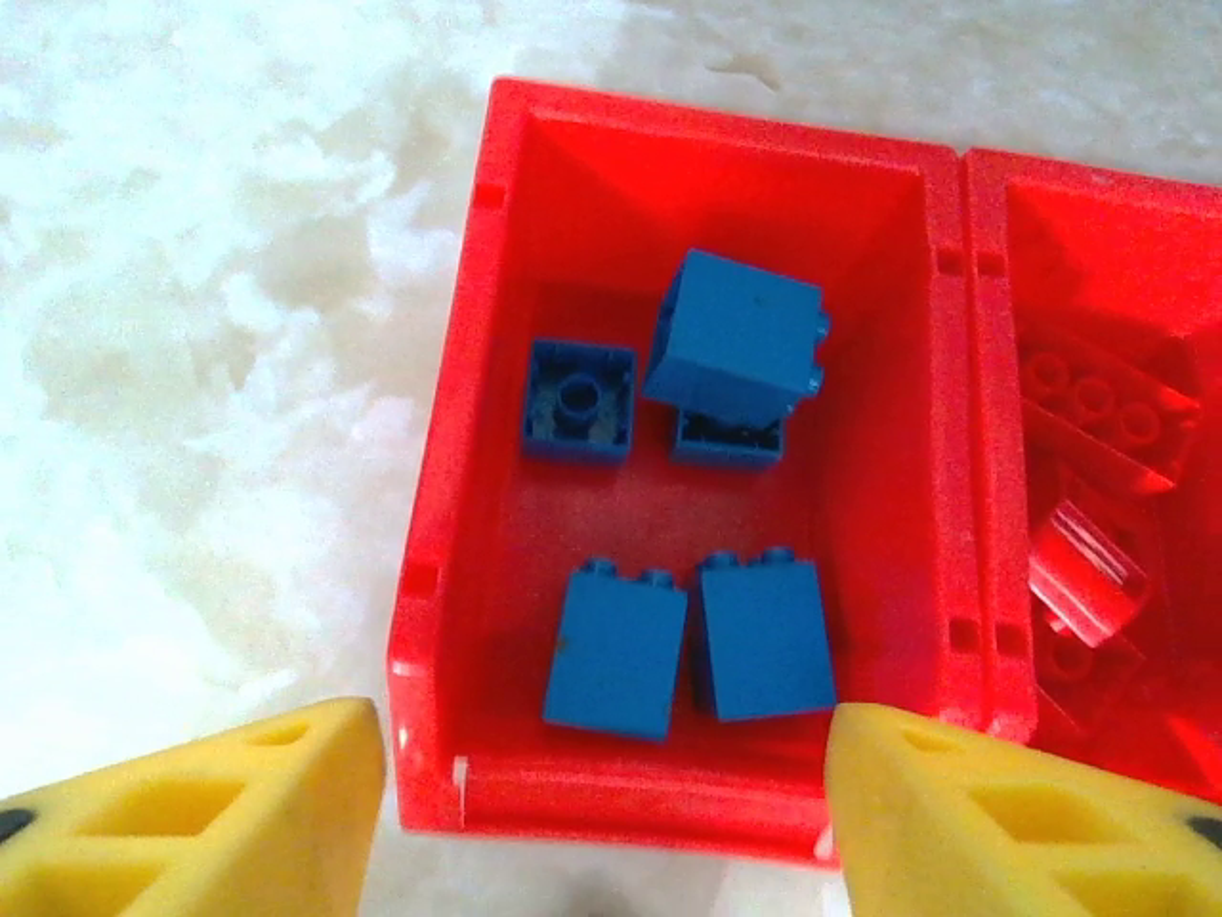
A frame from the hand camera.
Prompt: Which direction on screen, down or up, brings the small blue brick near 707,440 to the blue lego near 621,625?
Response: down

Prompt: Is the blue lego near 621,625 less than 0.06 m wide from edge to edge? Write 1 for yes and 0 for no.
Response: 1

